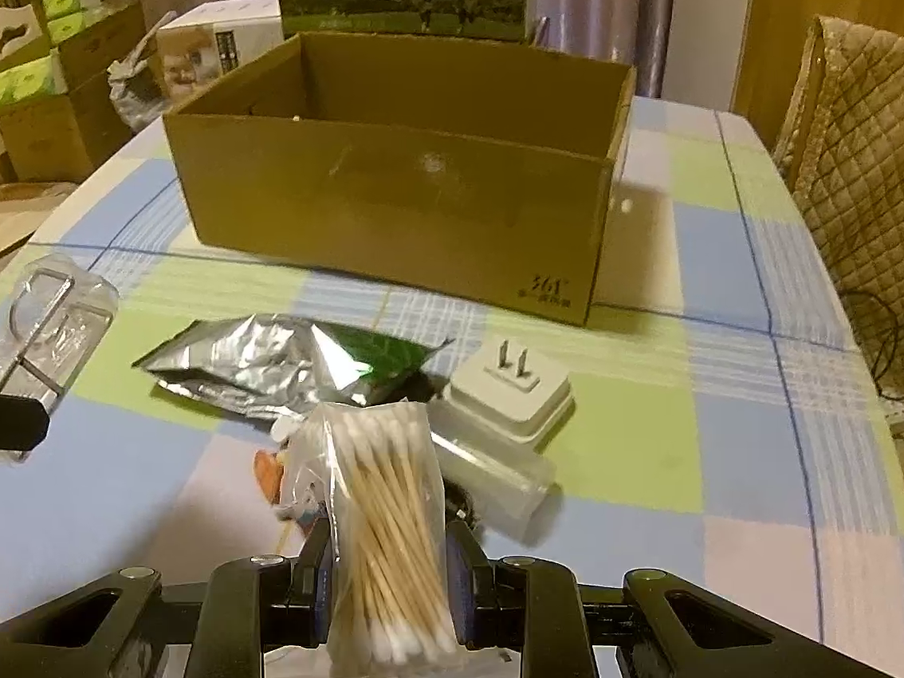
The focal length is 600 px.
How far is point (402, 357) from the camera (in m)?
0.33
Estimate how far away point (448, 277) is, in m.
0.42
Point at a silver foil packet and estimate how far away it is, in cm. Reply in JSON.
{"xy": [261, 368], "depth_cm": 35.0}
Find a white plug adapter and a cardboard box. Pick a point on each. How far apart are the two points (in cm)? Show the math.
White plug adapter: pixel (504, 385), depth ≈ 33.6 cm
Cardboard box: pixel (451, 166), depth ≈ 34.8 cm
Difference across the image ≈ 13.8 cm
Depth difference = 34.8 − 33.6 = 1.2 cm
Total distance = √(difference across the image² + depth difference²) = √(13.8² + 1.2²) = 13.9 cm
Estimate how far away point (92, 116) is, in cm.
115.7
